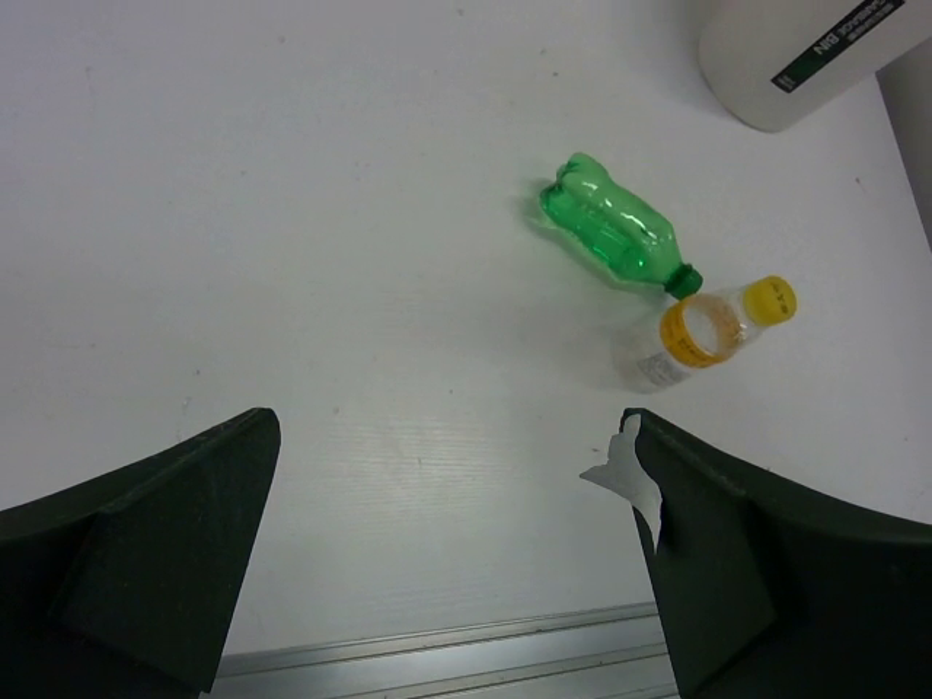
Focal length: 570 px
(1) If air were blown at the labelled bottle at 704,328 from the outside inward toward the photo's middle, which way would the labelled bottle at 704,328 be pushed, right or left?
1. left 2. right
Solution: 1.
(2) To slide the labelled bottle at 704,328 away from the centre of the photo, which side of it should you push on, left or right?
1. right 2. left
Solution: 2.
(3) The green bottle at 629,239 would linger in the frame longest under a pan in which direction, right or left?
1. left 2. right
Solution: 2.
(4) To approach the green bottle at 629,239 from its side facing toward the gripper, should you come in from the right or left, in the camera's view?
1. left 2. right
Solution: 1.
